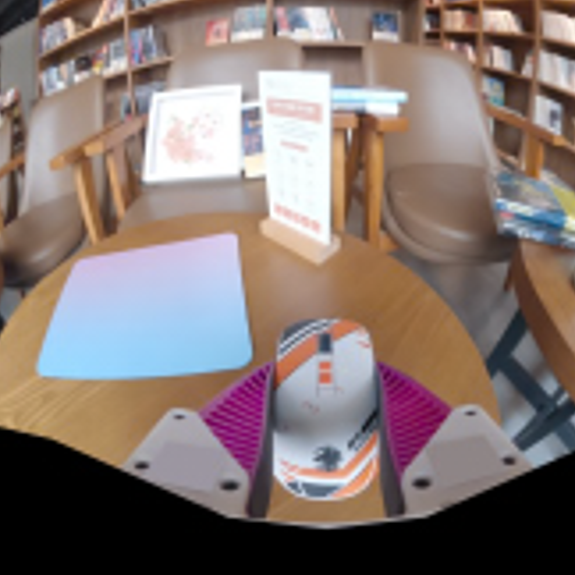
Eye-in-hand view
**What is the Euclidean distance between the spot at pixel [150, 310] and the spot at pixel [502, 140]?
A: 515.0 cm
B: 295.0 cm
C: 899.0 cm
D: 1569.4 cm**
B

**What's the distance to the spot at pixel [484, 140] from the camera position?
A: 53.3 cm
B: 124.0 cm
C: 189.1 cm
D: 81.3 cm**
D

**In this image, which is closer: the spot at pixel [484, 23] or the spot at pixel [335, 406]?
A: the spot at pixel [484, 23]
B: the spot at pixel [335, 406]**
B

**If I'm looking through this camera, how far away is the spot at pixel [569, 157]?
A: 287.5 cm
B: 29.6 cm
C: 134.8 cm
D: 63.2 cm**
C

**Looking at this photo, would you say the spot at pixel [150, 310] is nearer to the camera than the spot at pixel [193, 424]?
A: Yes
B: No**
B

